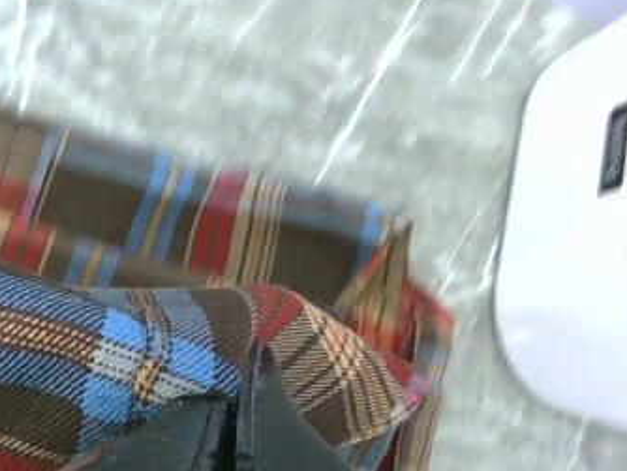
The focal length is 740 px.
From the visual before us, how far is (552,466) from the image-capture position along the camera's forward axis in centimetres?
44.3

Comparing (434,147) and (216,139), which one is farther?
(434,147)

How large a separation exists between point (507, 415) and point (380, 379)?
0.30 m

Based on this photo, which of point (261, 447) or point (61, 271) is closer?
point (261, 447)

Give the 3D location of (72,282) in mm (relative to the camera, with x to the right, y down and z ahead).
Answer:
(-107, 21, 321)

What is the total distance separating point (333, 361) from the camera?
0.15 m

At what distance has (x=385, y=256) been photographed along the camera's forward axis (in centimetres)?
37.0

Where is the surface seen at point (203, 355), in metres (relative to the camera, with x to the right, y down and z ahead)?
(-0.019, 0.020, 0.124)

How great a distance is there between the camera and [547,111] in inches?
17.13

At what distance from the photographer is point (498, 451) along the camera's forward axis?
428 millimetres

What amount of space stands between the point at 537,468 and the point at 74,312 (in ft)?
1.25

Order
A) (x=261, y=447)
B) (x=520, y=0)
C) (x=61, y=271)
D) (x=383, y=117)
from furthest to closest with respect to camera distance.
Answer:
(x=520, y=0) → (x=383, y=117) → (x=61, y=271) → (x=261, y=447)

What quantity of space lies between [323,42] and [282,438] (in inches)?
13.82

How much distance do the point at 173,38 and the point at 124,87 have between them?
38 mm

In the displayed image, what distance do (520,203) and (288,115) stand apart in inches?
5.61

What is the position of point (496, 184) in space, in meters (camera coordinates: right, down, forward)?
(0.110, -0.030, 0.456)

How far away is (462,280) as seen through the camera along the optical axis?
17.11 inches

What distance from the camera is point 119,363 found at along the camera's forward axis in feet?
0.39

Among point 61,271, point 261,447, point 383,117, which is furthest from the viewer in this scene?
point 383,117

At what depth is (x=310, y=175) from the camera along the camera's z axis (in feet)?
1.32

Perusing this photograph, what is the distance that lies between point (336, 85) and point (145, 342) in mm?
316

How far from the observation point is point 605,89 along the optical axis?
38.5cm
